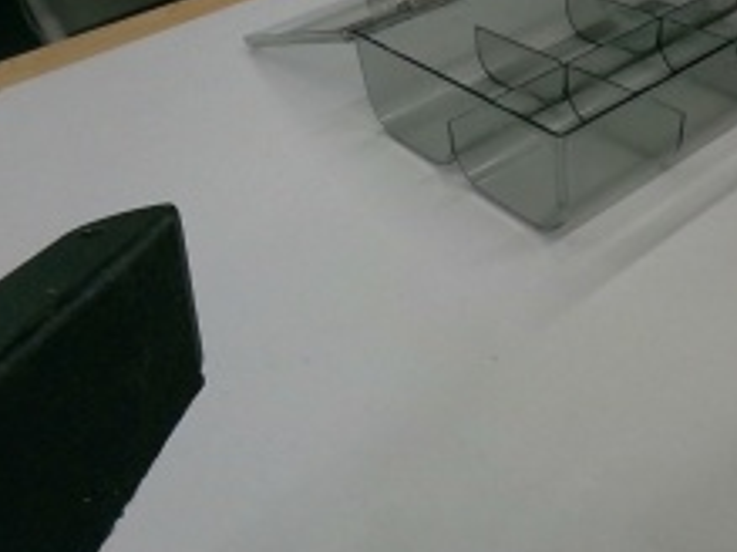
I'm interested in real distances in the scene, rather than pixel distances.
- How much distance lies between the point at (570,513) and the point at (668,126), point to point?
- Approximately 150 mm.
- Of the two, the point at (570,513) and the point at (237,483), which one is farther back?
- The point at (237,483).
- how far away is the point at (92,193) from the camera in this shot
- Approximately 337 mm.
